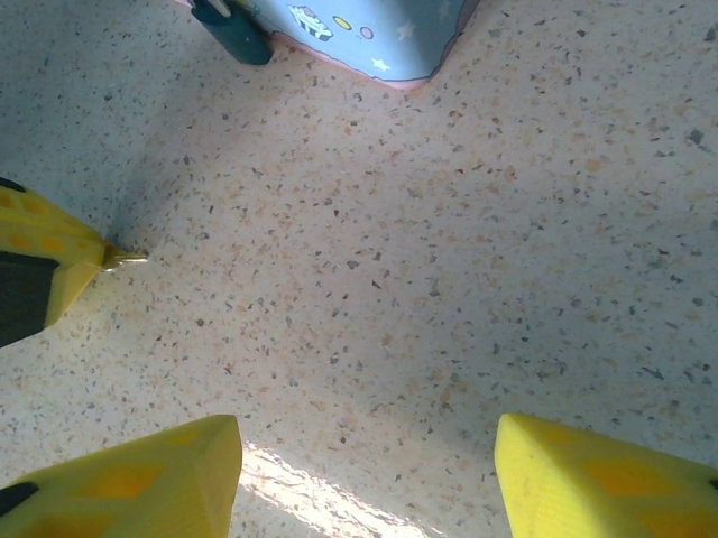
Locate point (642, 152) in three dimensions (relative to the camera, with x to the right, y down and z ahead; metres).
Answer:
(0.084, -0.036, 0.129)

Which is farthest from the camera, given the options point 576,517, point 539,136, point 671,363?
point 539,136

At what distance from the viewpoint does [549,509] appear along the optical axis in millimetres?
69

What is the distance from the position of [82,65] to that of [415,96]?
19.6cm

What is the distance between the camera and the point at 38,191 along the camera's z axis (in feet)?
0.776

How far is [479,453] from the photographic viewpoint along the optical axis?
0.134 meters

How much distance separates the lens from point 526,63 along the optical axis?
14.6cm

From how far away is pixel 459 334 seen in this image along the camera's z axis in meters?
0.142

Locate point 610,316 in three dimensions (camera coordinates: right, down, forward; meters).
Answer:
(0.072, 0.012, 0.126)

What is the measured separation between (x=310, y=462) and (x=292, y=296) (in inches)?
2.35

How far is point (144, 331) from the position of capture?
0.631ft

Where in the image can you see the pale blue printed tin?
(359, 28)

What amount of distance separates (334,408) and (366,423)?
13 mm

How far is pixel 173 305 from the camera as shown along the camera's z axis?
0.617ft

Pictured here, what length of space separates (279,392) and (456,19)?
5.70 inches

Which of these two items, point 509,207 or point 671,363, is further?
point 509,207

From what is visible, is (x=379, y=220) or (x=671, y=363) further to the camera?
(x=379, y=220)

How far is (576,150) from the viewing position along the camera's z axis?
136 millimetres
